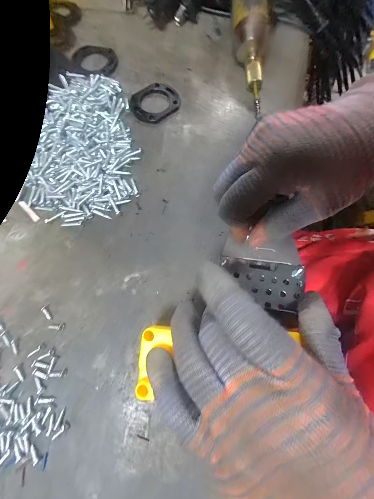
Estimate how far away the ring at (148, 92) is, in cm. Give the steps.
Endpoints: (134, 116), (174, 89)
Actual span ≈ 5.8 cm
Span in pixels = √((174 - 134)² + (116 - 89)²) = 48 px
Focal length ≈ 230 px
Depth = focal length × actual span / span in pixels = 230 × 5.8 / 48 = 27.8 cm
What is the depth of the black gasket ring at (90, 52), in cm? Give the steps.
Endpoints: (70, 60), (118, 61)
Actual span ≈ 6.1 cm
Span in pixels = √((118 - 70)² + (61 - 60)²) = 48 px
Depth = focal length × actual span / span in pixels = 230 × 6.1 / 48 = 29.2 cm
